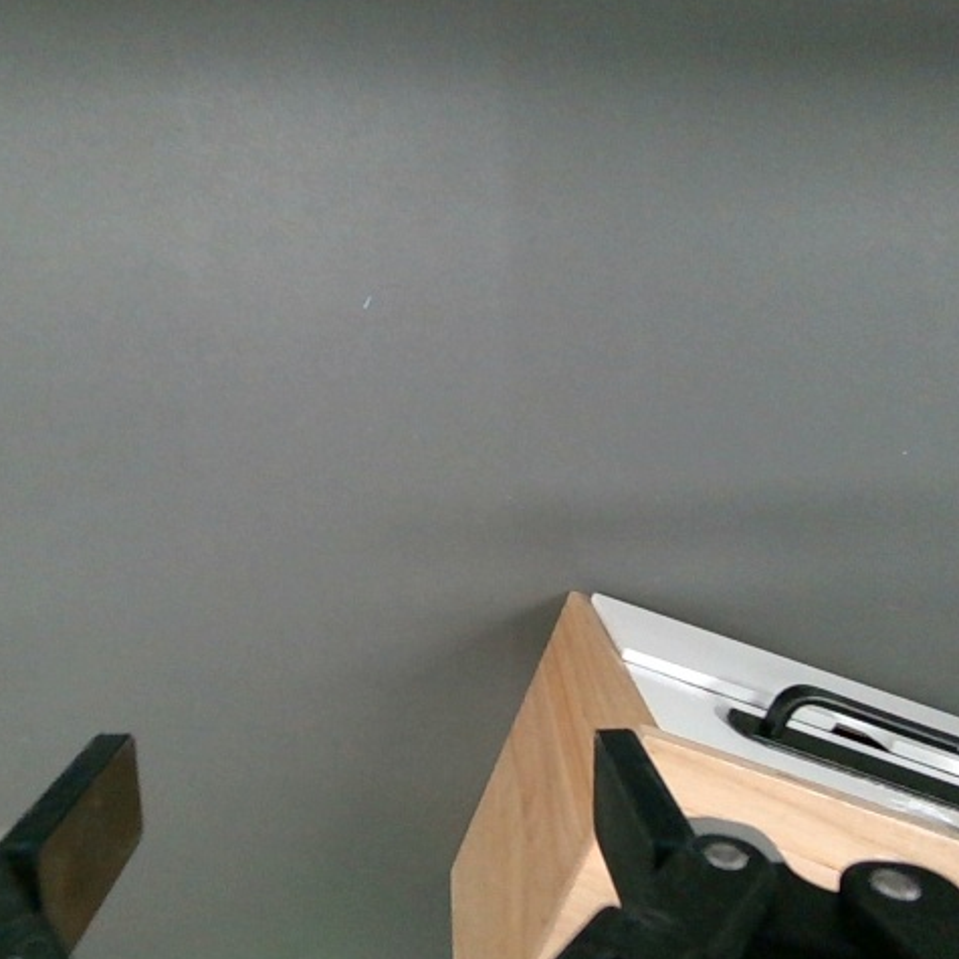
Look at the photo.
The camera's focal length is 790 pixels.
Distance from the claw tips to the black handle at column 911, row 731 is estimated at 15.2 in.
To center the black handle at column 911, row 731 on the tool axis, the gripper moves 10.9 in right and 3.7 in down.
